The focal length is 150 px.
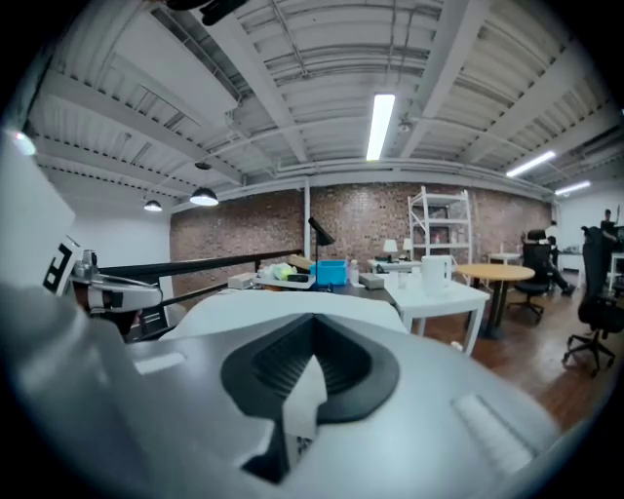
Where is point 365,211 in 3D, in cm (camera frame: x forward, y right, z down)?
(288.4, 104.4, -63.2)

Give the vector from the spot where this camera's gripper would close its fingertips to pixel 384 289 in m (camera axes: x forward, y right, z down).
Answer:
(0.826, 0.493, 0.272)

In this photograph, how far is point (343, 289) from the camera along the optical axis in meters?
1.000

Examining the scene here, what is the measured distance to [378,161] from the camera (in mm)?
2350

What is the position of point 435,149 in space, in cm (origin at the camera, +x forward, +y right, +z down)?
(213.5, 241.5, -186.0)

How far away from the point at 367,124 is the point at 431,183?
74.87 inches

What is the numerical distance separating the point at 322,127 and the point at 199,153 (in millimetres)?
2369

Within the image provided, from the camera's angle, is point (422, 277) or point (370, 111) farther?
point (370, 111)

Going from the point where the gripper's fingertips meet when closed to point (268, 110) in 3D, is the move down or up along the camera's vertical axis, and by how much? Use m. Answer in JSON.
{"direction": "up", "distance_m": 1.682}

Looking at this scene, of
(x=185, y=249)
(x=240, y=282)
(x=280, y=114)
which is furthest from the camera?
(x=185, y=249)

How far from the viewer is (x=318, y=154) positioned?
277.2 cm

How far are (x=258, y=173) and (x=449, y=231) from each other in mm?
4698

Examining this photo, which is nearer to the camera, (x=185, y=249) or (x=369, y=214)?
(x=369, y=214)

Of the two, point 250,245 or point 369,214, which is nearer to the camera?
point 369,214

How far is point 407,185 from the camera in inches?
105.34

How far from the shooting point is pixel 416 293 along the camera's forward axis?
2.535 feet

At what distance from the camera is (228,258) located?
3.848ft

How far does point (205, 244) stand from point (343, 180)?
14.284 ft

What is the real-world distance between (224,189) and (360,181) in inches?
145.58

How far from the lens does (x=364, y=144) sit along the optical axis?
2.382m

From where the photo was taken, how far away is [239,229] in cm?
363.2

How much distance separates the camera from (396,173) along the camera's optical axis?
8.842 feet

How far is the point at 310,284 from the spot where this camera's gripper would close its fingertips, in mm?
790

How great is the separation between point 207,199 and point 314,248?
7.558ft

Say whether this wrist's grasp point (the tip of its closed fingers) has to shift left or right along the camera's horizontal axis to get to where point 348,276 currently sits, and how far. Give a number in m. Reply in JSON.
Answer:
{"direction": "right", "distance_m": 0.292}

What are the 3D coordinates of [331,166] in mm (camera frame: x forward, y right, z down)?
(2627, 345, -1472)

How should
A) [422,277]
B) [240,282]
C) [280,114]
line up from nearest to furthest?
[422,277]
[240,282]
[280,114]
